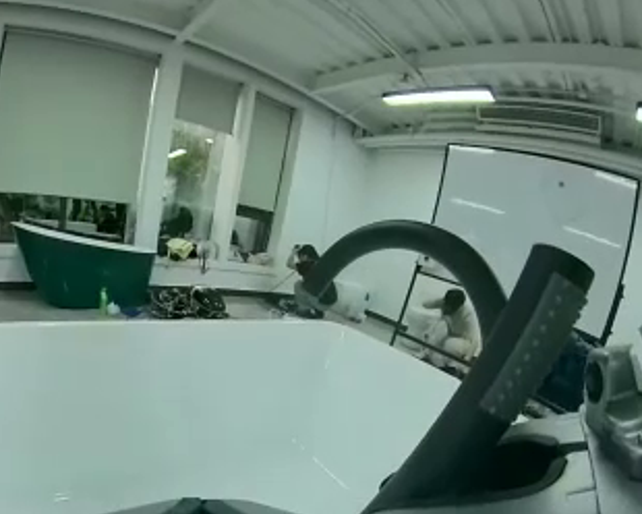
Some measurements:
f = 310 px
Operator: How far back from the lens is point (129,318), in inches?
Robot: 79.4 inches
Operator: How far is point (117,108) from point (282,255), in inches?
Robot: 102.0 inches
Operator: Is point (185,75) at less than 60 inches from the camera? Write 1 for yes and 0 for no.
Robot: 0
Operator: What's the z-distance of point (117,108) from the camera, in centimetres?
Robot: 260.7 centimetres
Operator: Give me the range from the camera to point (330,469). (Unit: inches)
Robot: 35.4 inches
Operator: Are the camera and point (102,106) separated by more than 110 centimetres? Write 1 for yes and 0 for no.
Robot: 1
